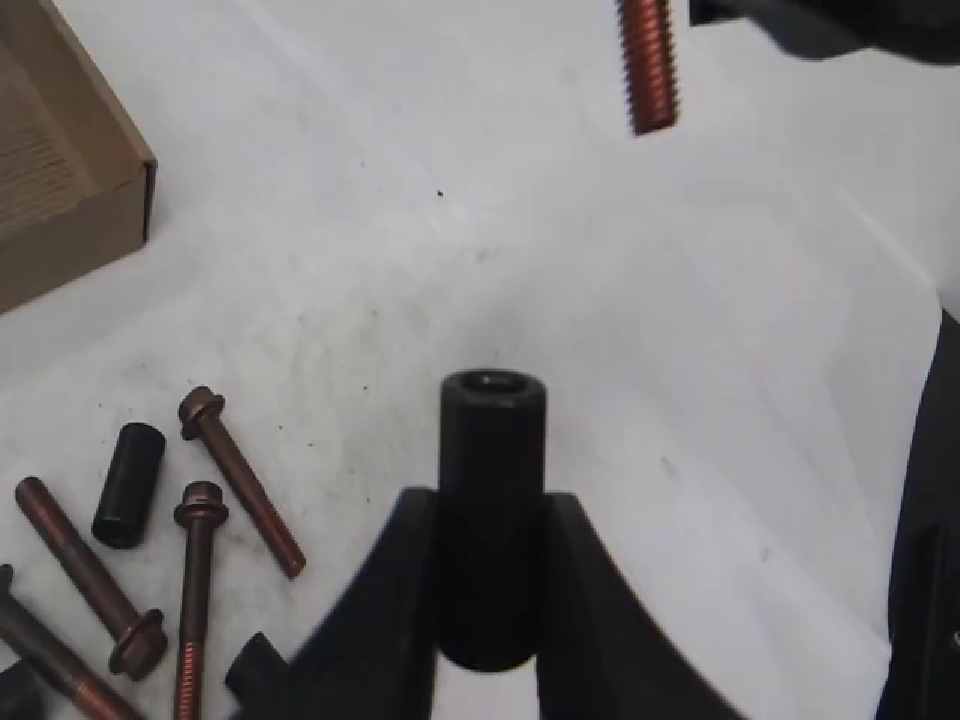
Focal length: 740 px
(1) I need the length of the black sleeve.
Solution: 4.3 centimeters
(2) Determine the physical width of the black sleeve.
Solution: 1.5 centimeters
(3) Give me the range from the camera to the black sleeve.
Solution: 10.3 centimeters
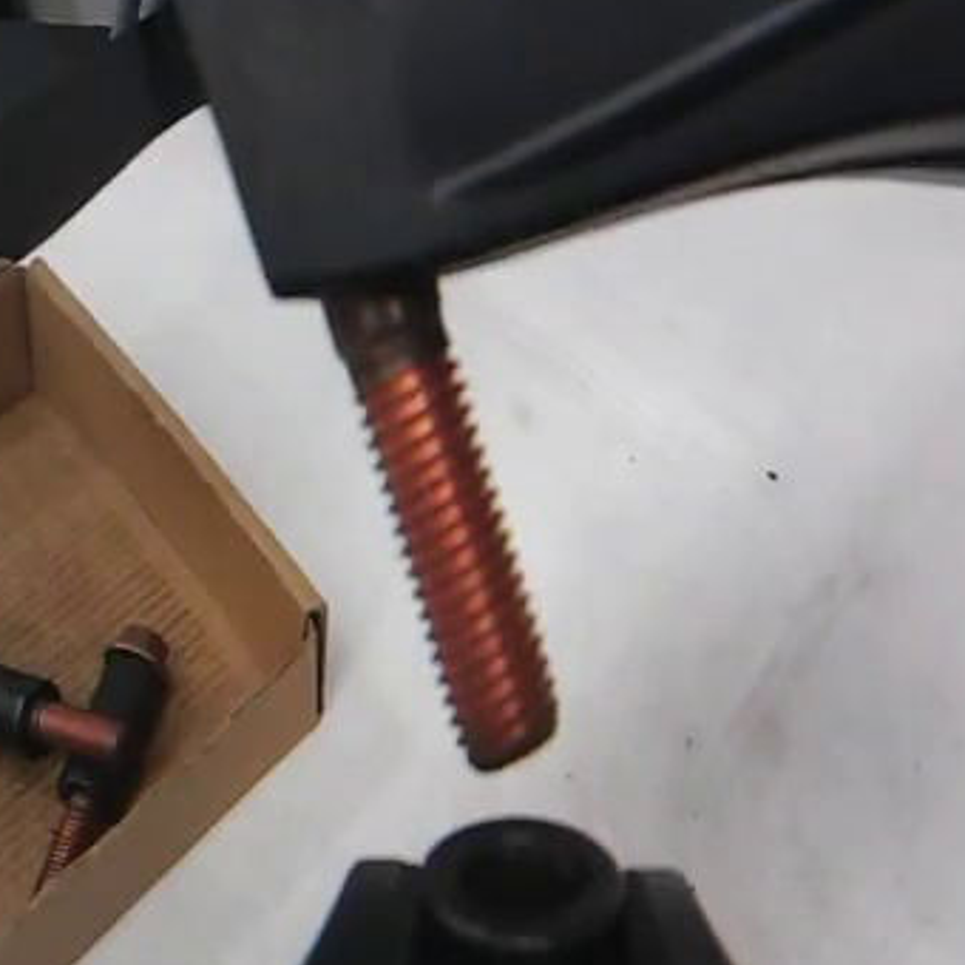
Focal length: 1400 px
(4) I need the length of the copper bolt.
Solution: 3.7 centimeters
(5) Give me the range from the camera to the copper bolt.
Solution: 10.4 centimeters
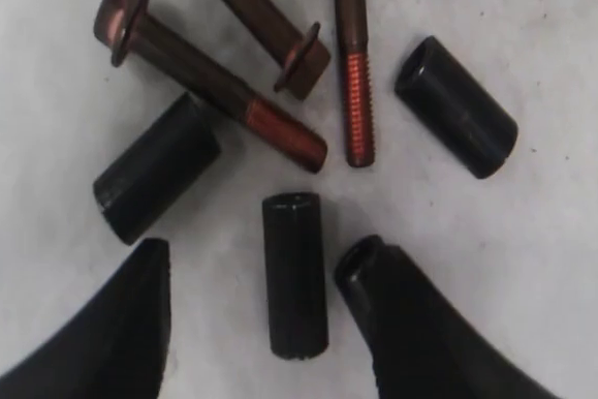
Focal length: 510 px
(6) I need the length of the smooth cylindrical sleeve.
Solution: 4.3 centimeters
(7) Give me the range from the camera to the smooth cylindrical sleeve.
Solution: 13.3 centimeters
